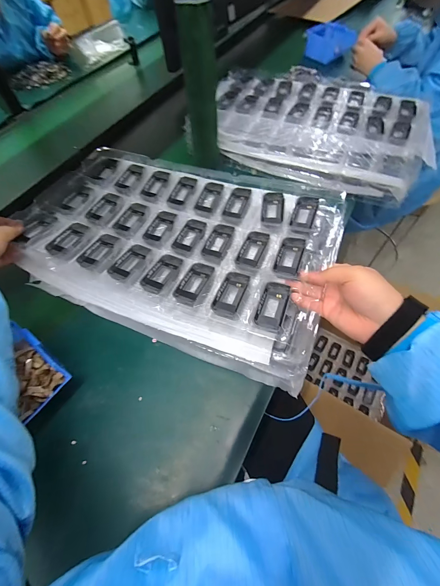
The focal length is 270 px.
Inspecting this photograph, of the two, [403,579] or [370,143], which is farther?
[370,143]

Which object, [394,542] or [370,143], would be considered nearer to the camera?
[394,542]

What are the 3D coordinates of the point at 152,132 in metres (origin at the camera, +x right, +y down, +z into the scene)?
(-0.208, -0.497, 0.825)

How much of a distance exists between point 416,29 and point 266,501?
4.327ft

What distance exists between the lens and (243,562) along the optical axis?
20.7 centimetres

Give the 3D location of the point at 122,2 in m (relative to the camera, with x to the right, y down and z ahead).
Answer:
(-0.503, -1.496, 1.371)

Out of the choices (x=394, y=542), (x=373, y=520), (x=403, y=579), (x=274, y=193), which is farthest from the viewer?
(x=274, y=193)

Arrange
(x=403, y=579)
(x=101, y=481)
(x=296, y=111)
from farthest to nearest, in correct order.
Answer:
1. (x=296, y=111)
2. (x=101, y=481)
3. (x=403, y=579)

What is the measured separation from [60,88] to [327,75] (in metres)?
0.909

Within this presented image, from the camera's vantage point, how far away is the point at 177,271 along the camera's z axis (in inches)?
15.99

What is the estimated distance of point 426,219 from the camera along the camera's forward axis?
1.643m

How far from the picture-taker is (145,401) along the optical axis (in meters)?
0.397

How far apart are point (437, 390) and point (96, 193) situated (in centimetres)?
57.4

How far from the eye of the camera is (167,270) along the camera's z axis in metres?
0.408

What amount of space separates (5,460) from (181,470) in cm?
20.1

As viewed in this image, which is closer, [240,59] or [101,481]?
[101,481]

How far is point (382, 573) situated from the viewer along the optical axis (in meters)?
0.186

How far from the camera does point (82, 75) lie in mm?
962

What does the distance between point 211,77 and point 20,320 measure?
58.2cm

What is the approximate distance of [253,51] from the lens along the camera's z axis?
1.233 meters

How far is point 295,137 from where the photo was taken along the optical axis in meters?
0.587

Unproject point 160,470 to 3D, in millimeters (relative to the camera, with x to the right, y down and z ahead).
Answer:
(-80, 239, 360)

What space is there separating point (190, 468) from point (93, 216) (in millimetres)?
428
